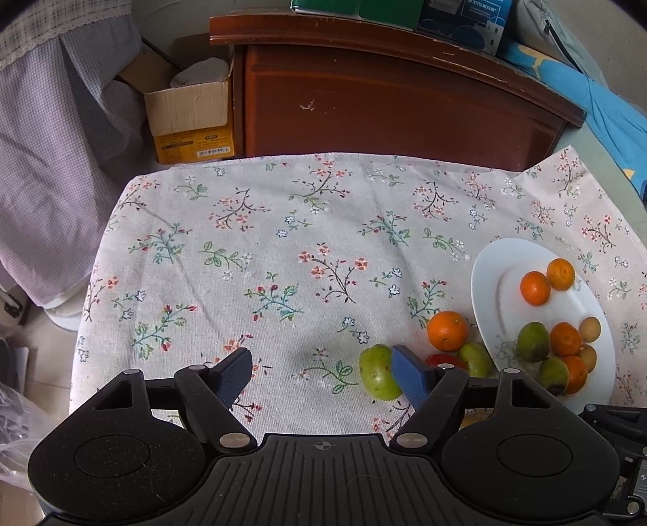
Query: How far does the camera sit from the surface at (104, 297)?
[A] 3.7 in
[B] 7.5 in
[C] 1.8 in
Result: B
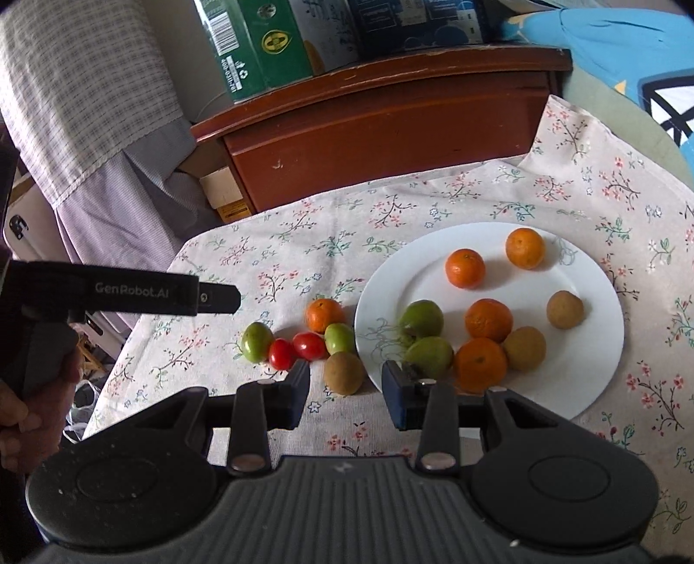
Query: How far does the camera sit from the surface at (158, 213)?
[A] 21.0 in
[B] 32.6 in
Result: A
